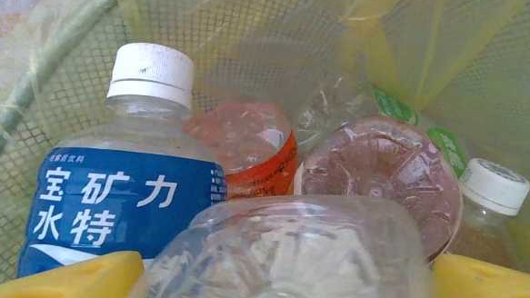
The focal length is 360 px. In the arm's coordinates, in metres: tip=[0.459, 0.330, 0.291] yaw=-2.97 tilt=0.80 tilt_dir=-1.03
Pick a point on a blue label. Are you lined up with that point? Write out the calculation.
Blue label: at (103, 202)
Going straight down, the gripper lands at: (288, 269)
Gap right in the image ~ -0.050 m
Gap up in the image ~ 0.018 m
Image right, in the arm's axes = (cos(yaw), sin(yaw)) = (cos(-2.97), sin(-2.97)) = (-0.985, -0.171)
Image up, in the arm's axes = (-sin(yaw), cos(yaw)) = (0.171, -0.985)
Move = gap right * image right + gap up * image up = -0.050 * (-0.985, -0.171) + 0.018 * (0.171, -0.985) = (0.052, -0.009) m
New position = tip + move = (0.459, 0.330) + (0.052, -0.009) = (0.511, 0.321) m
Distance to move = sqrt(0.052**2 + (-0.009)**2) = 0.053 m
Lined up (within 0.02 m)? 0.053 >= 0.02, so no
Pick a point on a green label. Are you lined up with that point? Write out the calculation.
Green label: at (391, 107)
Going straight down, the gripper lands at: (288, 269)
Gap right in the image ~ 0.024 m
Gap up in the image ~ 0.080 m
Image right, in the arm's axes = (cos(yaw), sin(yaw)) = (cos(-2.97), sin(-2.97)) = (-0.985, -0.171)
Image up, in the arm's axes = (-sin(yaw), cos(yaw)) = (0.171, -0.985)
Move = gap right * image right + gap up * image up = 0.024 * (-0.985, -0.171) + 0.080 * (0.171, -0.985) = (-0.010, -0.083) m
New position = tip + move = (0.459, 0.330) + (-0.010, -0.083) = (0.449, 0.247) m
Distance to move = sqrt((-0.010)**2 + (-0.083)**2) = 0.084 m
Lined up (within 0.02 m)? 0.084 >= 0.02, so no
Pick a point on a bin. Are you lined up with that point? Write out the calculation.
Bin: at (452, 12)
Going straight down, the gripper lands at: (288, 269)
Gap right in the image ~ 0.051 m
Gap up in the image ~ 0.085 m
Image right, in the arm's axes = (cos(yaw), sin(yaw)) = (cos(-2.97), sin(-2.97)) = (-0.985, -0.171)
Image up, in the arm's axes = (-sin(yaw), cos(yaw)) = (0.171, -0.985)
Move = gap right * image right + gap up * image up = 0.051 * (-0.985, -0.171) + 0.085 * (0.171, -0.985) = (-0.036, -0.092) m
New position = tip + move = (0.459, 0.330) + (-0.036, -0.092) = (0.423, 0.238) m
Distance to move = sqrt((-0.036)**2 + (-0.092)**2) = 0.099 m
Lined up (within 0.02 m)? 0.099 >= 0.02, so no
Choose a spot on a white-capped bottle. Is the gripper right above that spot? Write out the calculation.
White-capped bottle: at (125, 183)
Going straight down, the gripper lands at: (288, 269)
Gap right in the image ~ -0.046 m
Gap up in the image ~ 0.023 m
Image right, in the arm's axes = (cos(yaw), sin(yaw)) = (cos(-2.97), sin(-2.97)) = (-0.985, -0.171)
Image up, in the arm's axes = (-sin(yaw), cos(yaw)) = (0.171, -0.985)
Move = gap right * image right + gap up * image up = -0.046 * (-0.985, -0.171) + 0.023 * (0.171, -0.985) = (0.049, -0.015) m
New position = tip + move = (0.459, 0.330) + (0.049, -0.015) = (0.508, 0.315) m
Distance to move = sqrt(0.049**2 + (-0.015)**2) = 0.051 m
Lined up (within 0.02 m)? 0.051 >= 0.02, so no
